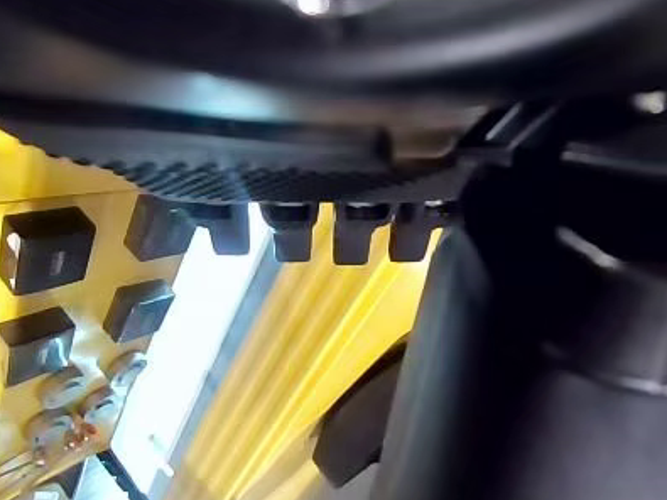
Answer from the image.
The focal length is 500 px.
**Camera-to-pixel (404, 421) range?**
2.5 inches

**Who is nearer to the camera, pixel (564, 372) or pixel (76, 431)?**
Pixel (564, 372)

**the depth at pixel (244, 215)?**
5.8 inches

